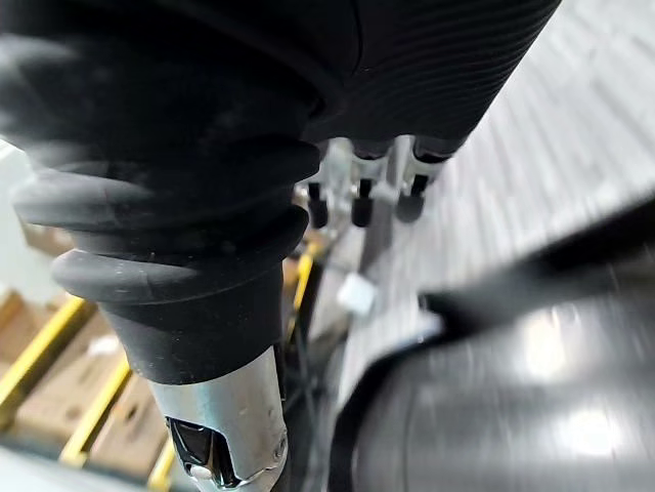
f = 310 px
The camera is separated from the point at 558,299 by 17.7 centimeters.
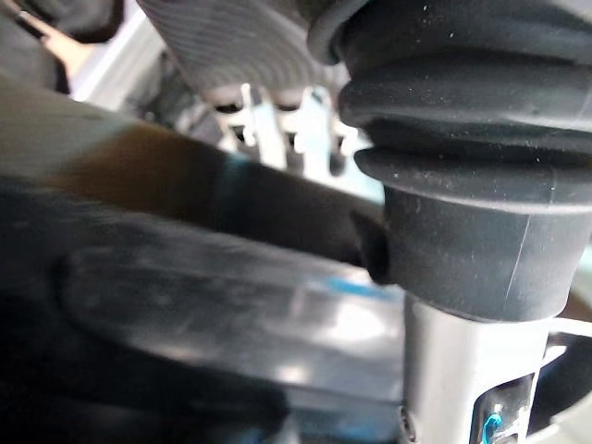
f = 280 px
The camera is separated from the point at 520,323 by 7.7 centimeters.
